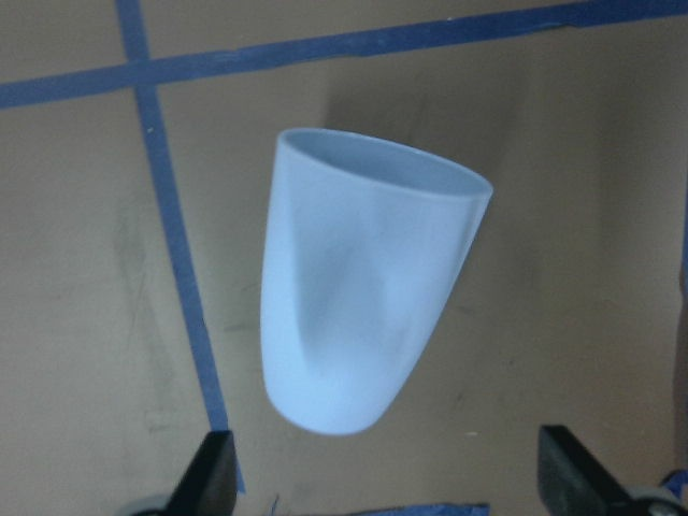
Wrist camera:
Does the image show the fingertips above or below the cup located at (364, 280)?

Below

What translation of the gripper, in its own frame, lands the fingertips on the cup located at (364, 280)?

Left 0.005 metres, up 0.048 metres and forward 0.028 metres

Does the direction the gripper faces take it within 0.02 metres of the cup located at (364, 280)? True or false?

False

